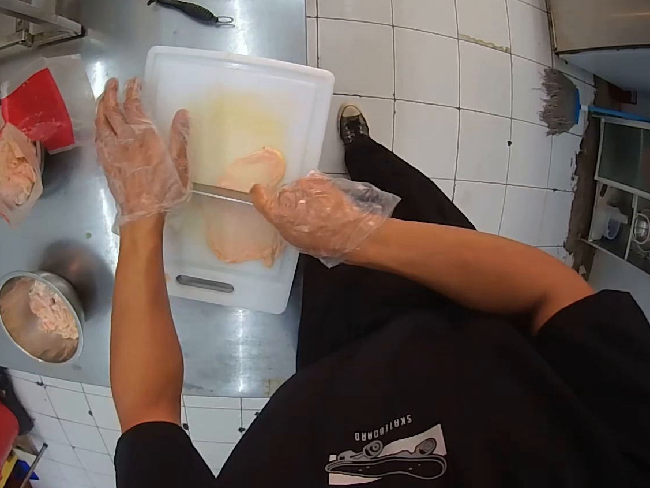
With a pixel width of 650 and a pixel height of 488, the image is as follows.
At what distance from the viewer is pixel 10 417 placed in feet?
4.368

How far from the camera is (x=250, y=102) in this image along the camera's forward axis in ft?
1.335

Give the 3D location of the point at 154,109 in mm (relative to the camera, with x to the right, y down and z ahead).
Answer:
(-215, -176, 395)

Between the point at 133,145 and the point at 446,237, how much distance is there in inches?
13.92

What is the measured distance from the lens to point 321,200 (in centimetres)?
39.5

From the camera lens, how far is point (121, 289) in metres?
0.348

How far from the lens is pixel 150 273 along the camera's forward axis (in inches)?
14.08

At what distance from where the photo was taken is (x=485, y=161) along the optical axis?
4.740 ft

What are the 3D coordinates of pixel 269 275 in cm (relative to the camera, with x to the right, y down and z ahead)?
(-7.8, 4.4, 49.8)

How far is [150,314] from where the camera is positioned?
0.346 meters

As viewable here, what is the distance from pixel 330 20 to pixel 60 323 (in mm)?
1307

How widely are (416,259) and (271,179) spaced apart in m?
0.215

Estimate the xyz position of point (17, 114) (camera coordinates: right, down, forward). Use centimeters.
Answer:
(-31.9, -14.0, 25.0)

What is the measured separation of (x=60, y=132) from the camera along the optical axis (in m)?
0.348

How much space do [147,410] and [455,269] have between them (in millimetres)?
356

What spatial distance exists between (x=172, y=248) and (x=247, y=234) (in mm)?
112

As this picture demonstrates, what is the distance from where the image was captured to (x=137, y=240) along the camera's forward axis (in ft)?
1.138

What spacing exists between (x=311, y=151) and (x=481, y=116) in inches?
49.17
